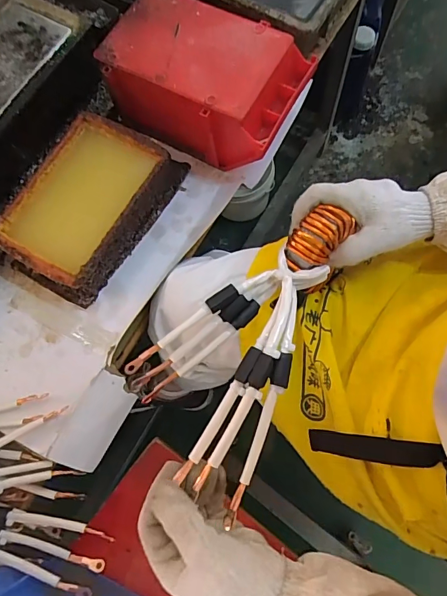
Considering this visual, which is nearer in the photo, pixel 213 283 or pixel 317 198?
pixel 317 198

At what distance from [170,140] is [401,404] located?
431mm

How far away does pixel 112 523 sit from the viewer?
0.538 meters

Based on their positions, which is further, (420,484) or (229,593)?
(420,484)

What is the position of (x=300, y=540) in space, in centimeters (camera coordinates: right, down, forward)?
(16.5, 51.2, 90.8)

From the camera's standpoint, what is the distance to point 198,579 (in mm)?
308

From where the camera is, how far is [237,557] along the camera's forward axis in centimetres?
31.3

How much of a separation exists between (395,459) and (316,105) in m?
1.164

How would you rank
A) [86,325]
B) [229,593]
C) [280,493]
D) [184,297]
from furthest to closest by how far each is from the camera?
[280,493]
[86,325]
[184,297]
[229,593]

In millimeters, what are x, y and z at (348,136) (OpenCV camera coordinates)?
(442, -572, 1423)

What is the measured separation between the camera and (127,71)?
482mm

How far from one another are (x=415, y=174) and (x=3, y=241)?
1345 millimetres

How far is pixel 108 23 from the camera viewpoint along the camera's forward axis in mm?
549

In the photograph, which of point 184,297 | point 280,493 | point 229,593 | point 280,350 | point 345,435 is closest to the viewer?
point 229,593

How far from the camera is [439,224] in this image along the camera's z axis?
1.263 ft

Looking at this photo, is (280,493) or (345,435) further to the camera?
(280,493)

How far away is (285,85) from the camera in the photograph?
0.495 m

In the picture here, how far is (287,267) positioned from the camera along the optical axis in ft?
1.279

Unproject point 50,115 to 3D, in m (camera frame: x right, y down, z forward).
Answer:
(-0.230, -0.245, 0.559)

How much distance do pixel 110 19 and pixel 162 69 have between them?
15.9cm

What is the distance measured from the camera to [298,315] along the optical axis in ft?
1.475

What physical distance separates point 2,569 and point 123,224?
39.4cm

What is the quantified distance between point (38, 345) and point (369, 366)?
388 millimetres
